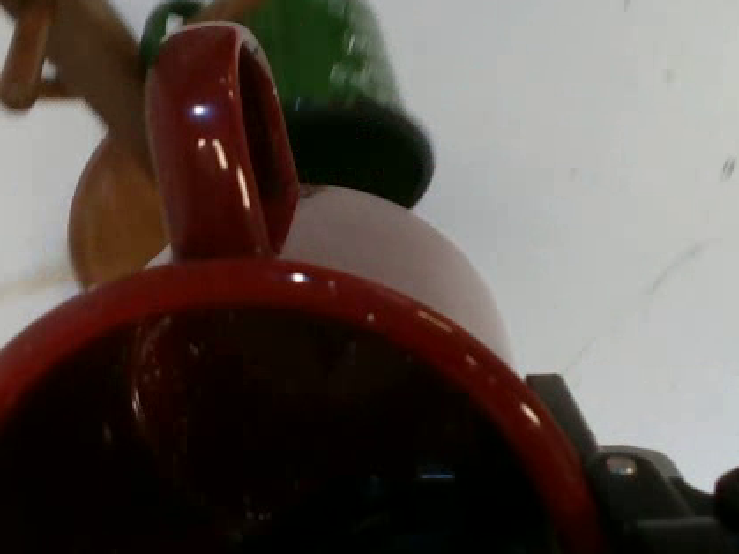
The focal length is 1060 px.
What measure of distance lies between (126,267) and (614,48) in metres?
0.245

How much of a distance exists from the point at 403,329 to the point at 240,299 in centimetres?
2.0

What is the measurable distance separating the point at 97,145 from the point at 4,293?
0.085 meters

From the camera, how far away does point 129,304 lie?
127 mm

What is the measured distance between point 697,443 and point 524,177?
0.441 ft

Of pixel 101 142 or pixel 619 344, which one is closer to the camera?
pixel 619 344

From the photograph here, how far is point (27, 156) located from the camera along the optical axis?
0.538m

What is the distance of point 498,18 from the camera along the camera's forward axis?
50.8 cm

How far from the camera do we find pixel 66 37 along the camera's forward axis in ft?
1.061

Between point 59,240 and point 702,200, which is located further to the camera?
point 59,240

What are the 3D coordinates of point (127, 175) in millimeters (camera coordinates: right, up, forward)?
(-111, 47, 485)

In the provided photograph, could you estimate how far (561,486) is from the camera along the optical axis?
0.130 meters

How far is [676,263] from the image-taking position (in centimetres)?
44.6

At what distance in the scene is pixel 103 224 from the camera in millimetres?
494

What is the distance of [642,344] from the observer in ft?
1.435

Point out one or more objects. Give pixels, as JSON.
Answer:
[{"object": "green mug", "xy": [337, 60]}, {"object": "red mug", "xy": [242, 484]}]

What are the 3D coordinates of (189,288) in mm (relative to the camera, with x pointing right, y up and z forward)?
(-21, -1, 126)
